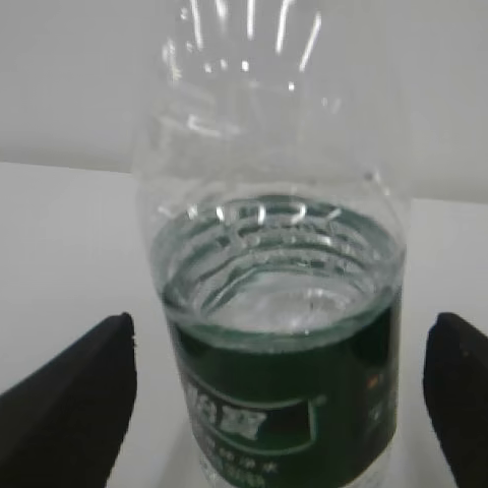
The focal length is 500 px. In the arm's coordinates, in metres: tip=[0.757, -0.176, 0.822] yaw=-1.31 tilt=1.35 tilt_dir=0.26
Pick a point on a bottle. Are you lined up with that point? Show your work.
Bottle: pixel (270, 165)
Going straight down, the gripper lands at: (274, 472)
Offset right in the image ≈ 0.001 m
Offset up in the image ≈ 0.212 m
Image right, in the arm's axes = (cos(yaw), sin(yaw)) = (cos(-1.31), sin(-1.31)) = (0.258, -0.966)
Image up, in the arm's axes = (-sin(yaw), cos(yaw)) = (0.966, 0.258)
Move = offset right · image right + offset up · image up = 0.001 · (0.258, -0.966) + 0.212 · (0.966, 0.258) = (0.205, 0.054) m
New position = tip + move = (0.757, -0.176) + (0.205, 0.054) = (0.962, -0.122) m
Length of the move = √(0.205² + 0.054²) = 0.212 m
Lined up (within 0.02 m)? 0.212 ≥ 0.02, so no
